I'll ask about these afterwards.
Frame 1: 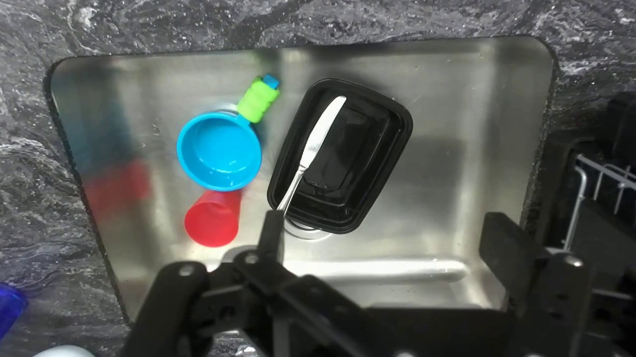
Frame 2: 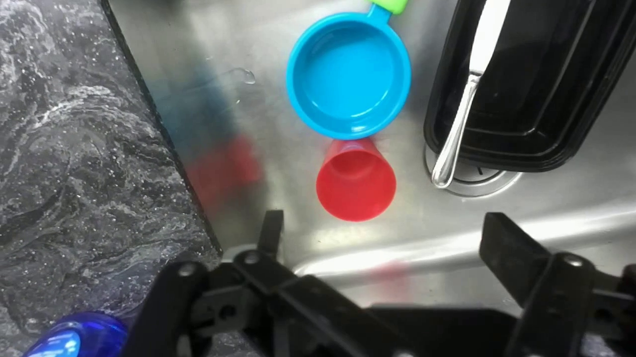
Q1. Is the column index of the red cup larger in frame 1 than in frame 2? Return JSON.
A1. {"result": "no"}

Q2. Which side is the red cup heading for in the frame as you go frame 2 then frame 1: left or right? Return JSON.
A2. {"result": "left"}

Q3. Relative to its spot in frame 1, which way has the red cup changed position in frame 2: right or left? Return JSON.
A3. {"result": "right"}

